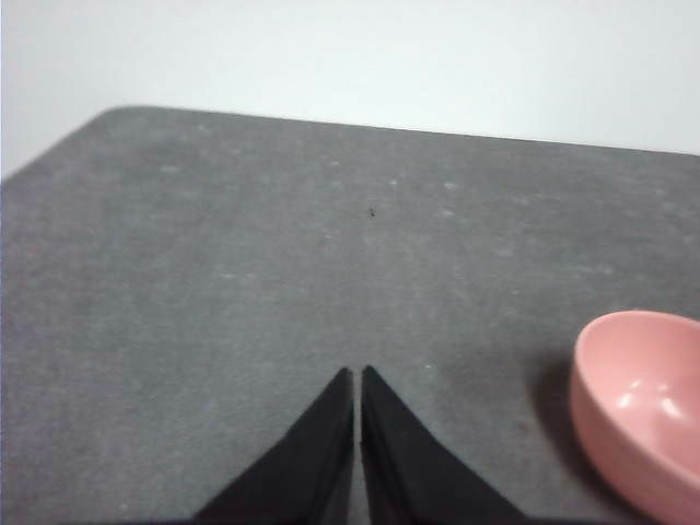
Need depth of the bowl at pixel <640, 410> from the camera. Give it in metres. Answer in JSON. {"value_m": 0.287}
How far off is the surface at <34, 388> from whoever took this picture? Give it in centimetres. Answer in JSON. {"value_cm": 27.1}
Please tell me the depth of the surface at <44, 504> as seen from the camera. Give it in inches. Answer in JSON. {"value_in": 8.6}
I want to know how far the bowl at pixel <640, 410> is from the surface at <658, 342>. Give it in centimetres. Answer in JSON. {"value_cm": 4.0}
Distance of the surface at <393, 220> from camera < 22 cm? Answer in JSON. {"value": false}
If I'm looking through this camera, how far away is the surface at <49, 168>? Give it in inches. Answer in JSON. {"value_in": 20.0}
